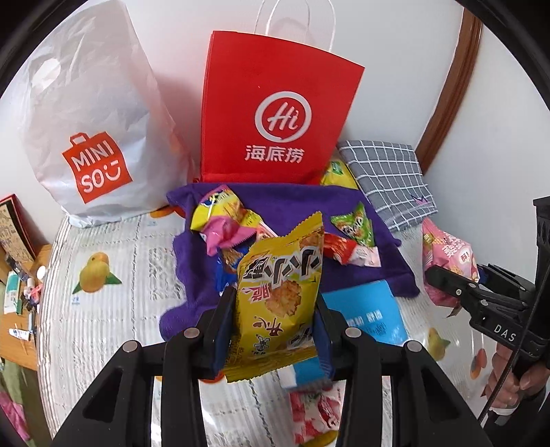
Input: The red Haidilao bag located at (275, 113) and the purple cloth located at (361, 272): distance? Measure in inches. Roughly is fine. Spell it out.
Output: eleven inches
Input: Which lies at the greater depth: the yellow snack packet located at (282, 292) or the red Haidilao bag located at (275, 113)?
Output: the red Haidilao bag
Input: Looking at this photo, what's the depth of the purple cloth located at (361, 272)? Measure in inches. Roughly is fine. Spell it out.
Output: twelve inches
